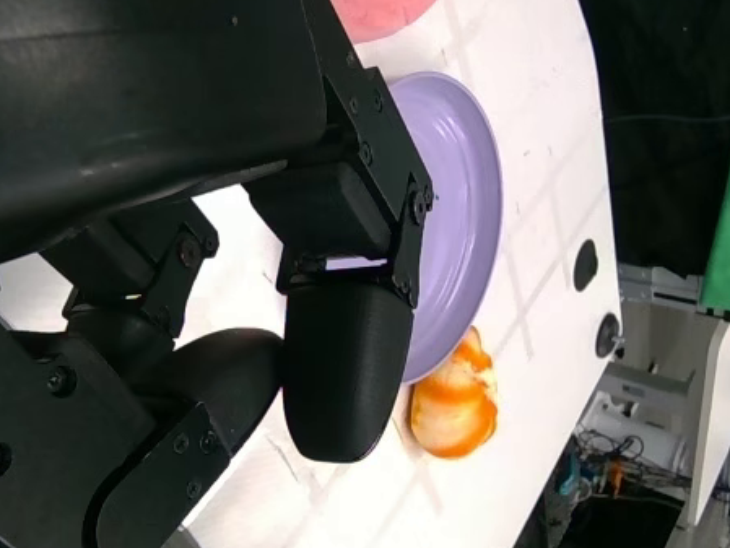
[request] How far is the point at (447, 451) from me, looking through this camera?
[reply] roughly 468 millimeters
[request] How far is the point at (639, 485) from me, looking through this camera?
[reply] roughly 2559 millimeters
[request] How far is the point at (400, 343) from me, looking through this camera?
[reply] roughly 132 millimeters
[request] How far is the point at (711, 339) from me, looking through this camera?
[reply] roughly 1099 millimeters
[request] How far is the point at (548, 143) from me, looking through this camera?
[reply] roughly 586 millimeters
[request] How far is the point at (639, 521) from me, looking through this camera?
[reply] roughly 2500 millimeters
